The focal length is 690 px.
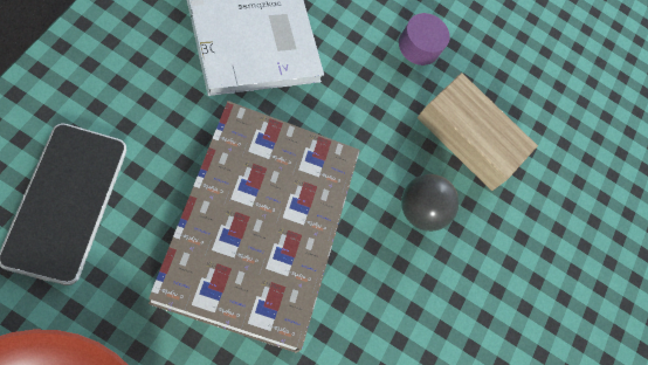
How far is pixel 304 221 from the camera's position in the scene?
64.6 centimetres

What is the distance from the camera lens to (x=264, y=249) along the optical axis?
62.8cm

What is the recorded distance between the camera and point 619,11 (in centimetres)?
86.8

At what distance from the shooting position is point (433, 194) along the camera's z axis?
25.71 inches

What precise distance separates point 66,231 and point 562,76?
1.878ft

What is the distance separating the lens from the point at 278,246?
632 mm

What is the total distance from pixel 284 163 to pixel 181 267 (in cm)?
13.8

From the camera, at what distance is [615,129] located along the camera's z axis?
80.1cm

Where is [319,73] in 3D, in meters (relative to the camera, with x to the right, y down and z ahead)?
(-0.004, -0.114, 0.716)

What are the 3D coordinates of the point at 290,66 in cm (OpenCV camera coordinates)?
(-3.4, -12.1, 71.0)

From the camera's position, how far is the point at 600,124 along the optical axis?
79.9 centimetres

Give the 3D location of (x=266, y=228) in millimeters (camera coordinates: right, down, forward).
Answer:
(-53, 42, 635)

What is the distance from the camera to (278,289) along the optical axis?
2.030 ft

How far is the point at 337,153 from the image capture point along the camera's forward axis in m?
0.678
